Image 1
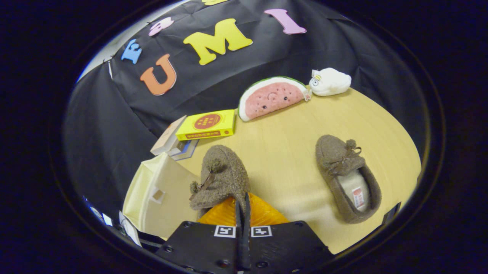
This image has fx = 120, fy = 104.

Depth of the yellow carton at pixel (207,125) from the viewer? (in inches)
19.6 inches
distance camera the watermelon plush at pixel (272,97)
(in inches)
17.2 inches
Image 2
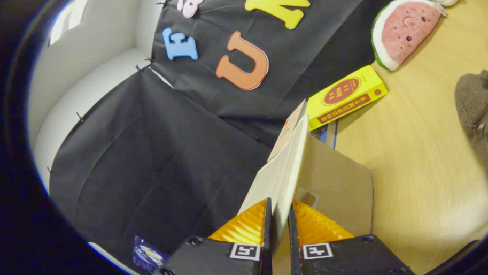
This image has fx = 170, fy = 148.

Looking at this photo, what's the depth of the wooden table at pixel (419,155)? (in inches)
6.6 inches
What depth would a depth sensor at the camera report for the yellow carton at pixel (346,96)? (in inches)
15.2 inches
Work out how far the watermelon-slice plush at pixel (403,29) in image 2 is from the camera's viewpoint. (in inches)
7.5 inches
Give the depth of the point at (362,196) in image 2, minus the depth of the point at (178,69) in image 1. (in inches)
-15.0 inches
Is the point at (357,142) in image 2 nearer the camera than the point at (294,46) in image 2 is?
Yes
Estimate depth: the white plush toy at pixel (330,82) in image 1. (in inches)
13.7 inches
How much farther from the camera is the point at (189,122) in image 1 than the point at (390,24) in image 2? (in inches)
13.0 inches
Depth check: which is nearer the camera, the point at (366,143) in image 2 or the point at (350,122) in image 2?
The point at (366,143) in image 2
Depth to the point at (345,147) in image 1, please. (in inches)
7.3 inches
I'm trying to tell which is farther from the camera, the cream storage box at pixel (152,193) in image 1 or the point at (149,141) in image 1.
The point at (149,141) in image 1
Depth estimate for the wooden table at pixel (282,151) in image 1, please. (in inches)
13.2 inches
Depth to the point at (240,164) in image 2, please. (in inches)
40.9 inches
